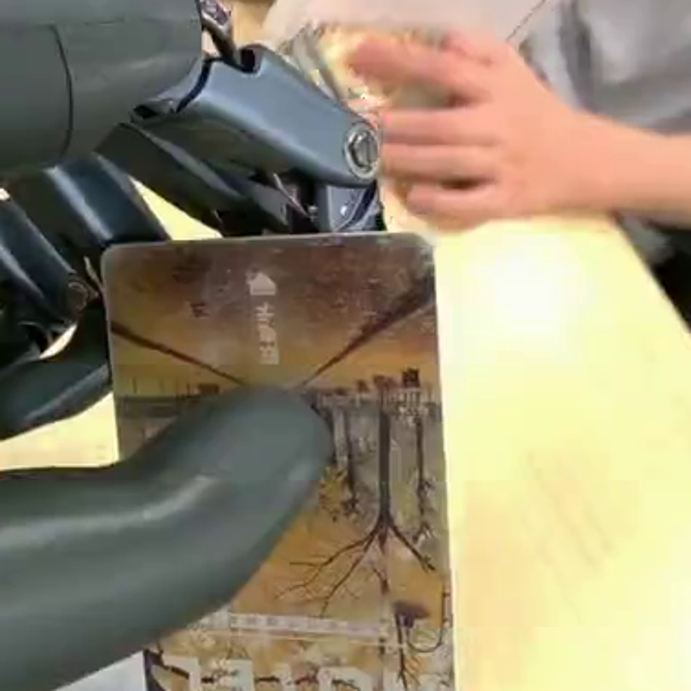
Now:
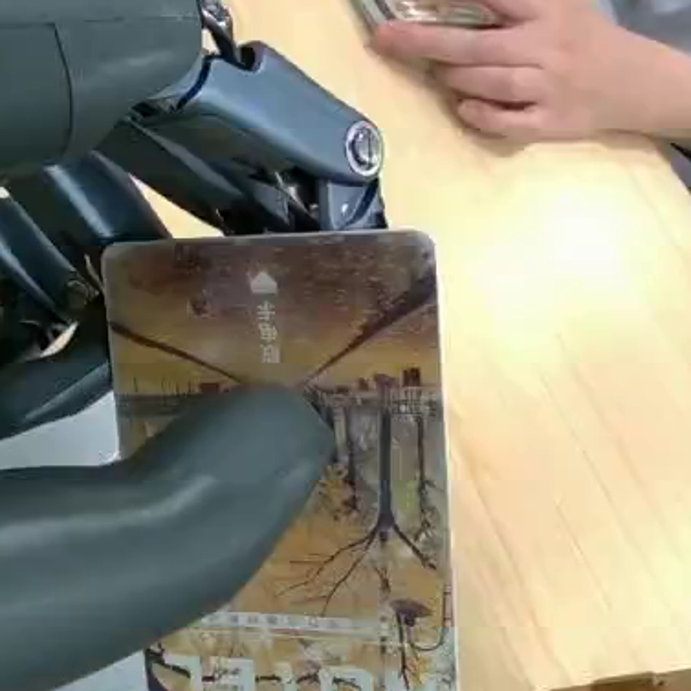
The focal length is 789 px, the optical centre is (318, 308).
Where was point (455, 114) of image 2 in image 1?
[405, 199]
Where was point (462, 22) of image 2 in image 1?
[415, 103]
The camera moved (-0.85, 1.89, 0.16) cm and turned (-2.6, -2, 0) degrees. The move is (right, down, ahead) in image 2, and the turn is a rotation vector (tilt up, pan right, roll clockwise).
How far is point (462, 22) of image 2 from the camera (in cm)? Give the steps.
Match in image 1: (415, 103)
Lens distortion: small
With the camera's turn undone = (415, 103) rotated by (2.6, 2, 0) degrees = (445, 63)
Parallax in y = 63 − 22 = 41 px
Pixels from centre = 63 − 308 = -245 px
Depth = (focal length × move down − pixels from centre × move ahead) / parallax = (789 × 1.89 − (-245) × 0.16) / 41 = (1491.21 − (-39.2)) / 41 = 1530.41 / 41 = 37.3 cm
